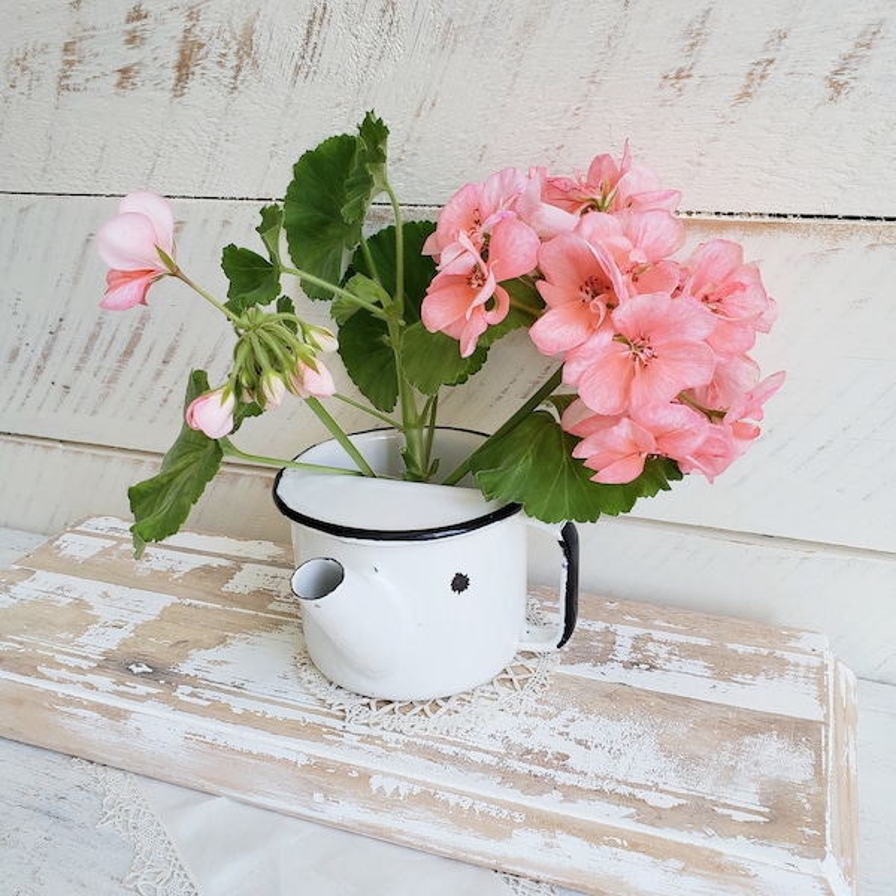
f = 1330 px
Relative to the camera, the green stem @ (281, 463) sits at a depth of 22.5 inches.
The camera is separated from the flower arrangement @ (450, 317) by 20.5 inches.
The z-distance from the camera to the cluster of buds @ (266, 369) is 19.5 inches.
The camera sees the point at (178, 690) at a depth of 23.1 inches.
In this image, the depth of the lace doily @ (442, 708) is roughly 22.3 inches.
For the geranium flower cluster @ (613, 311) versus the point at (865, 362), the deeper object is the point at (865, 362).
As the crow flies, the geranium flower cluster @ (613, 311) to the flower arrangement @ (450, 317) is 2.6 inches.
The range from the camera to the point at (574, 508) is 21.0 inches.
